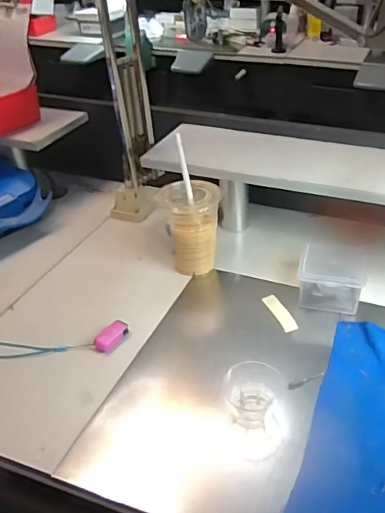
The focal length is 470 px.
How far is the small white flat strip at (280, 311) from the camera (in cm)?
64.4
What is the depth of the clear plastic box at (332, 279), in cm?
66.1
